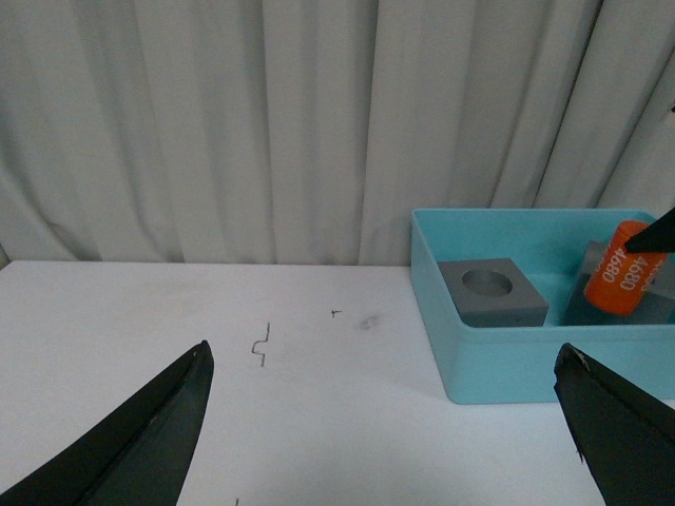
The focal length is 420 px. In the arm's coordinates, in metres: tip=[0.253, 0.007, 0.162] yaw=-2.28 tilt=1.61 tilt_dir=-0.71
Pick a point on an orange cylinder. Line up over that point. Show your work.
Orange cylinder: at (617, 285)
Where the gripper would land: below the picture
Gap right in the picture ≈ 0.264 m
Gap up in the picture ≈ 0.259 m
Picture right, in the arm's axes = (cos(yaw), sin(yaw)) = (cos(-2.28), sin(-2.28)) = (-0.651, -0.759)
Picture up, in the arm's axes = (-sin(yaw), cos(yaw)) = (0.759, -0.651)
Move = gap right · picture right + gap up · picture up = 0.264 · (-0.651, -0.759) + 0.259 · (0.759, -0.651) = (0.025, -0.369) m
Target = tip + move = (0.253, 0.007) + (0.025, -0.369) = (0.278, -0.362) m
Distance to move = √(0.025² + (-0.369)²) = 0.370 m
Lined up already (within 0.02 m)? 0.370 ≥ 0.02, so no
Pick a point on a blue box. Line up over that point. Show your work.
Blue box: at (488, 366)
Where the gripper would land: below the picture
Gap right in the picture ≈ 0.131 m
Gap up in the picture ≈ 0.201 m
Picture right, in the arm's axes = (cos(yaw), sin(yaw)) = (cos(-2.28), sin(-2.28)) = (-0.651, -0.759)
Picture up, in the arm's axes = (-sin(yaw), cos(yaw)) = (0.759, -0.651)
Move = gap right · picture right + gap up · picture up = 0.131 · (-0.651, -0.759) + 0.201 · (0.759, -0.651) = (0.067, -0.230) m
Target = tip + move = (0.253, 0.007) + (0.067, -0.230) = (0.320, -0.223) m
Distance to move = √(0.067² + (-0.230)²) = 0.240 m
Lined up already (within 0.02 m)? 0.240 ≥ 0.02, so no
